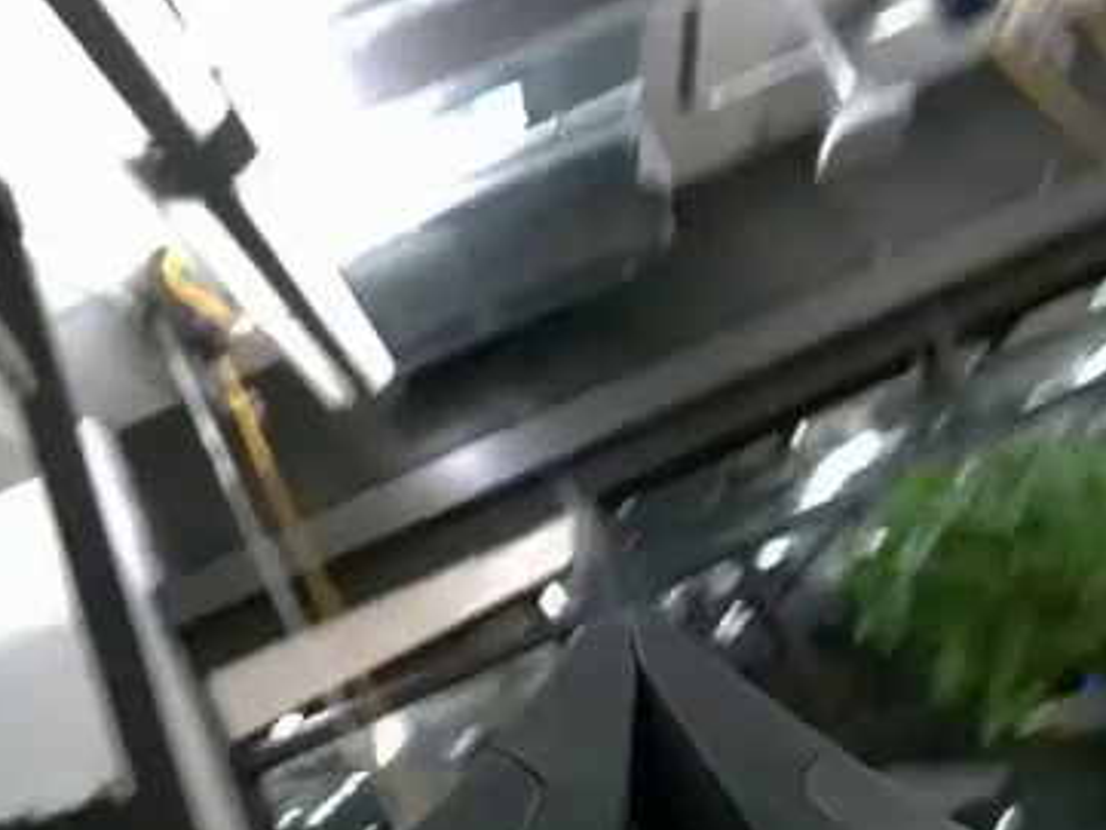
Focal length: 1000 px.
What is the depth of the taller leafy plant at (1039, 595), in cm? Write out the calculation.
Physical size ≈ 16.5 cm
Edge pixels: (981, 456), (1077, 684)
Size in pixels = √((1077 − 981)² + (684 − 456)²) = 247 px
Depth = focal length × physical size / size in pixels = 1000 × 16.5 / 247 = 66.8 cm
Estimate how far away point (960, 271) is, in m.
3.70
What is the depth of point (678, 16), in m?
2.95
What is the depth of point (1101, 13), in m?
3.73
